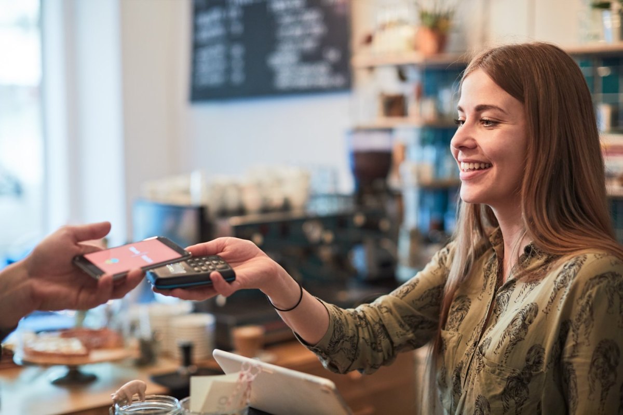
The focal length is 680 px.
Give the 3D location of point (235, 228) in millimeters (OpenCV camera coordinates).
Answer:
(-276, 76, 2502)

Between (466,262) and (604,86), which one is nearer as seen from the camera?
(466,262)

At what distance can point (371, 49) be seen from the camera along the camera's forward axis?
331 centimetres

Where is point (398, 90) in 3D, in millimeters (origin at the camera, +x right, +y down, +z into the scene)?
(444, -597, 3498)

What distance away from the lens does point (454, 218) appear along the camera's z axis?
3.33m

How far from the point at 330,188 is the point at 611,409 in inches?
83.2

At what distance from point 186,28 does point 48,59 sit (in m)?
0.91

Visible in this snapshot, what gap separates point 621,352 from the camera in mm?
1149

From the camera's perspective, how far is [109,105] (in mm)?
3953

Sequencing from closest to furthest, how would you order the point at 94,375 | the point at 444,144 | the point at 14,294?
1. the point at 14,294
2. the point at 94,375
3. the point at 444,144

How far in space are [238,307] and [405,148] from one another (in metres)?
1.24

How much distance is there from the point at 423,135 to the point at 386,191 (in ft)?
1.33

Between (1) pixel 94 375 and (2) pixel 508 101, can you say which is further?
(1) pixel 94 375

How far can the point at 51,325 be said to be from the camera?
8.48ft

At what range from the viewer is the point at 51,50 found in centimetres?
404

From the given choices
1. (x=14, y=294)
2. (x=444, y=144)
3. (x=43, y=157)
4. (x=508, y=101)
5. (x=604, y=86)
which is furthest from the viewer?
(x=43, y=157)

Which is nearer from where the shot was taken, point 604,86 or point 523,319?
point 523,319

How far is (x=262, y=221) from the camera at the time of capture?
2590 mm

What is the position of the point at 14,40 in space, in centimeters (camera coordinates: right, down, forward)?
(-168, -94, 387)

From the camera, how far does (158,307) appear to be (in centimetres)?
246

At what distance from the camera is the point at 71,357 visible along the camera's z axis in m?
2.06

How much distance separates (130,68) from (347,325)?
9.77 ft

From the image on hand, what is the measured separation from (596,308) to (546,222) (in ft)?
0.67
